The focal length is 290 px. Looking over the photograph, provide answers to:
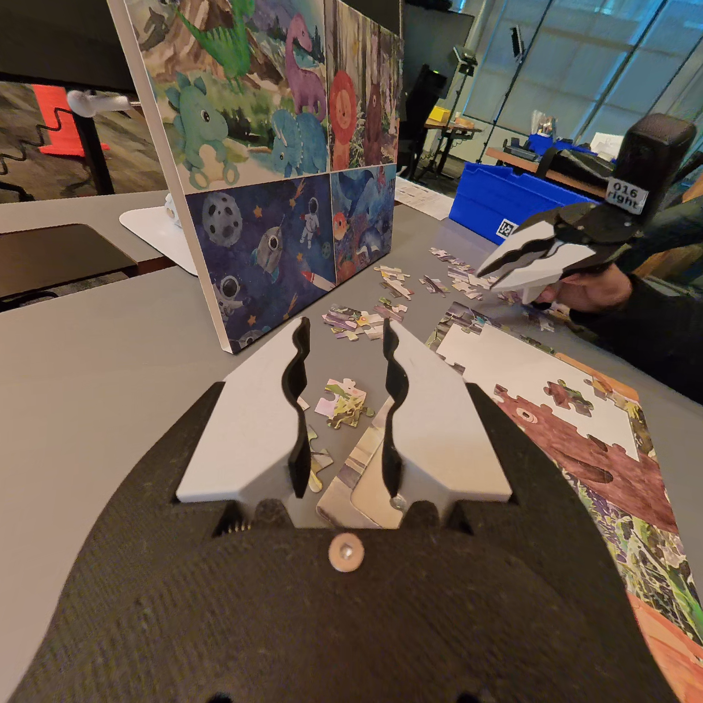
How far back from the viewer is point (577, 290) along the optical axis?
0.35 meters

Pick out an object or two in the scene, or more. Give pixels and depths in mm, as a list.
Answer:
- upright picture box (266, 171): 208 mm
- blue bin (506, 201): 541 mm
- partly built jigsaw (593, 468): 231 mm

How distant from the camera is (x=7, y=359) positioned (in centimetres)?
18.4

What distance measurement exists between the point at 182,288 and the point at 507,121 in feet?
21.55

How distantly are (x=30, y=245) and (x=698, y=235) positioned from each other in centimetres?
181.7

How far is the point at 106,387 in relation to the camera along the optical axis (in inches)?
7.35

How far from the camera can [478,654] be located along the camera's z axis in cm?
4.0

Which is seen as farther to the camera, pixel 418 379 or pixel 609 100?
pixel 609 100

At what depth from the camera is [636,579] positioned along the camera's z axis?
17.6cm

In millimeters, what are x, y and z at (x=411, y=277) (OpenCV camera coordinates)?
(81, -100, 397)

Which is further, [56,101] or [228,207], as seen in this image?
[56,101]

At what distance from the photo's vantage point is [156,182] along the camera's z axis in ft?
6.77

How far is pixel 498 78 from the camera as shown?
4.74m

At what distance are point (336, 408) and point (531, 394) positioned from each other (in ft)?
0.62

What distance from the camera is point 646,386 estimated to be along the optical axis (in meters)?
0.34

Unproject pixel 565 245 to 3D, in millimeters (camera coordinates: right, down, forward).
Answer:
(216, -106, 297)

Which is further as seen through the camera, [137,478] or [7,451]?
[7,451]

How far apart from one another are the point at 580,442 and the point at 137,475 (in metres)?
0.30
